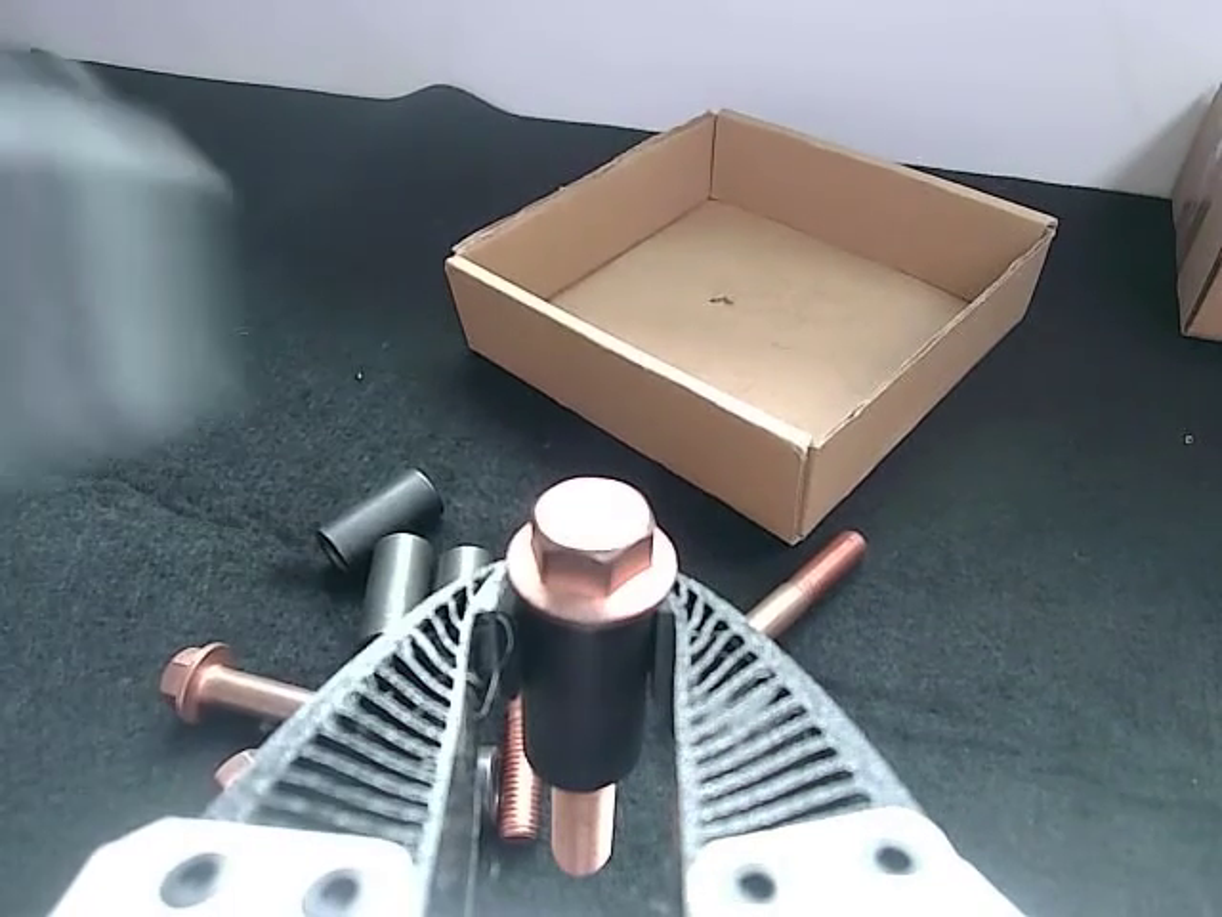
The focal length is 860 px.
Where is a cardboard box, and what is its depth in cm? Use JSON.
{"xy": [631, 392], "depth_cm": 26.9}
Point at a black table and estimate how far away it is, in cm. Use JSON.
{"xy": [1070, 633], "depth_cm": 23.4}
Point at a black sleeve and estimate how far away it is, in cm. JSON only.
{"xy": [583, 698], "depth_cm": 12.2}
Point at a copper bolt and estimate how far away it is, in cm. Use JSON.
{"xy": [583, 537], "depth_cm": 11.1}
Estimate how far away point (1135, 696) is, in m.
0.22
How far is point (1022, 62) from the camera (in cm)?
39.6
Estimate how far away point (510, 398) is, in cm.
31.4
